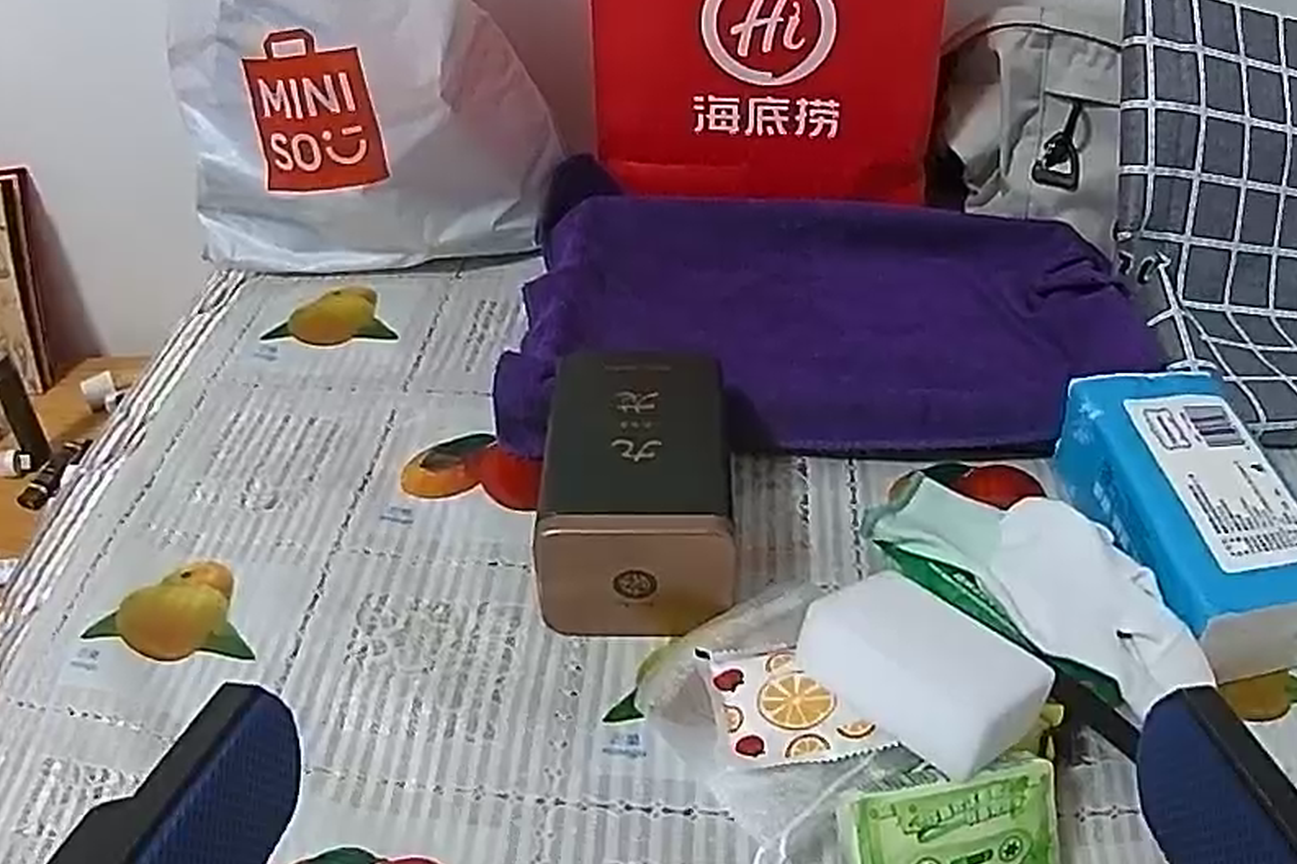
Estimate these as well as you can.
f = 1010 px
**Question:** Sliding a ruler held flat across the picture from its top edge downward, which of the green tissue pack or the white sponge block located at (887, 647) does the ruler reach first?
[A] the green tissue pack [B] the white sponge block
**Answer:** B

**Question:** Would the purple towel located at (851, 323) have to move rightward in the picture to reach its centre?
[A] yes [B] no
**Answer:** B

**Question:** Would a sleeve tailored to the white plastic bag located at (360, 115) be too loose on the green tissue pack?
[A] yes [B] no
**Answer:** A

